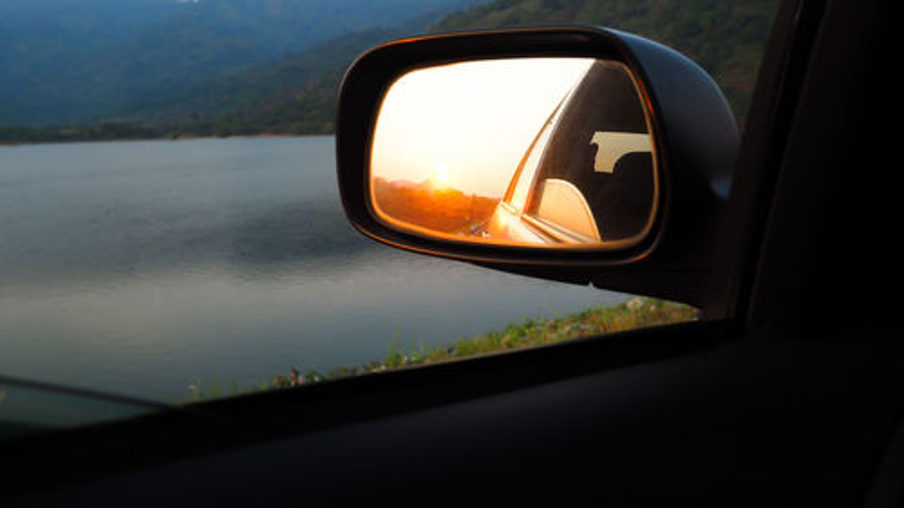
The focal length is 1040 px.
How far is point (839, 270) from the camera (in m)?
0.45
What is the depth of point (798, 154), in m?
0.45
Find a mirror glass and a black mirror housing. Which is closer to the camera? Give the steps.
Mirror glass: pixel (517, 152), depth ≈ 70.2 cm
Black mirror housing: pixel (677, 158), depth ≈ 50.0 cm
Comparison: 50.0 < 70.2
Closer: black mirror housing
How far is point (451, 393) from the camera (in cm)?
44.0
